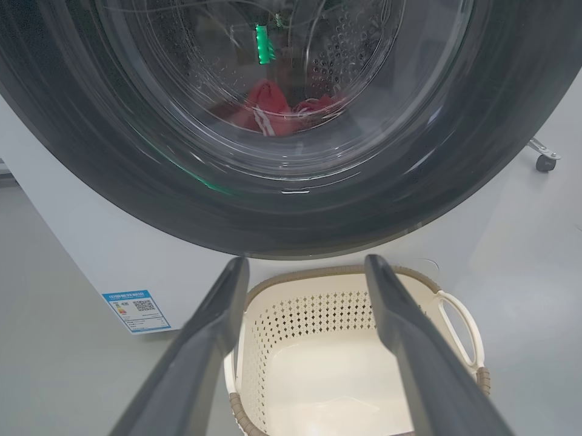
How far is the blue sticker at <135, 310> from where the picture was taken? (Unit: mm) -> 436
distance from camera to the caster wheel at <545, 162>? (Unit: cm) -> 83.9
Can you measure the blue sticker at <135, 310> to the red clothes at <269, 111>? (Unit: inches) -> 13.5
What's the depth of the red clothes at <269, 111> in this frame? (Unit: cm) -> 34.2
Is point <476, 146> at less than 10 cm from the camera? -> no
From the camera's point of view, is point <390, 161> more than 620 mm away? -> no
